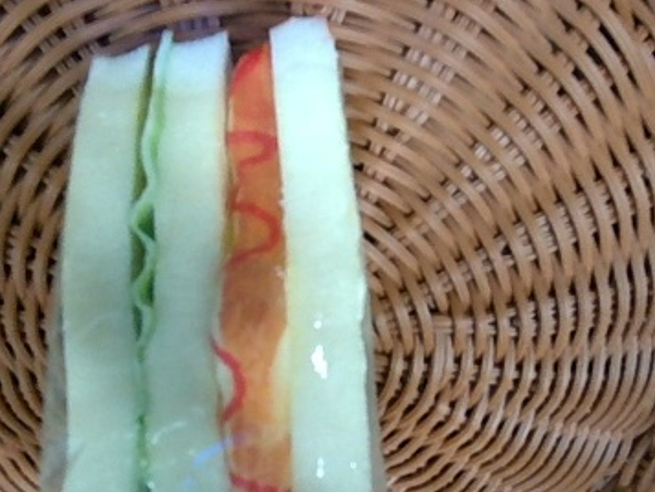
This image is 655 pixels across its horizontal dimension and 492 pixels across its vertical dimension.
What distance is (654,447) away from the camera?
191 mm

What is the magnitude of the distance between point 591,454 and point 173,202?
0.14m

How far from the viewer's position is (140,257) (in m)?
0.11

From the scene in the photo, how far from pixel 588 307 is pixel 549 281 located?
1.2 cm

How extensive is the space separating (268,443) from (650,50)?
0.11 metres

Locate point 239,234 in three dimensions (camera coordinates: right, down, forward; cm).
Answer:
(-1.4, -0.2, 11.3)

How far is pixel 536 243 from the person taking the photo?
0.17 meters

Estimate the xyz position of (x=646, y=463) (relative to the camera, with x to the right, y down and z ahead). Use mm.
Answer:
(90, 61, 193)

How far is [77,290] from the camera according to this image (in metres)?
0.11

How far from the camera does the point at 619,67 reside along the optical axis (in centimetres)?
15.1

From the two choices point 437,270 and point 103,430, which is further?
point 437,270

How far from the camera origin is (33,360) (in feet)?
0.58

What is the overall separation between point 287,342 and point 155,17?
0.251 ft

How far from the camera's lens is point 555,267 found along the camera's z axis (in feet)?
0.55

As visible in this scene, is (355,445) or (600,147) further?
(600,147)

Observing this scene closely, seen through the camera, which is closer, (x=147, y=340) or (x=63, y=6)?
(x=147, y=340)

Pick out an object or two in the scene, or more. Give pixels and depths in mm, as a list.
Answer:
- sandwich [217,333]: 108 mm

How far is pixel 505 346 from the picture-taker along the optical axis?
0.17 meters
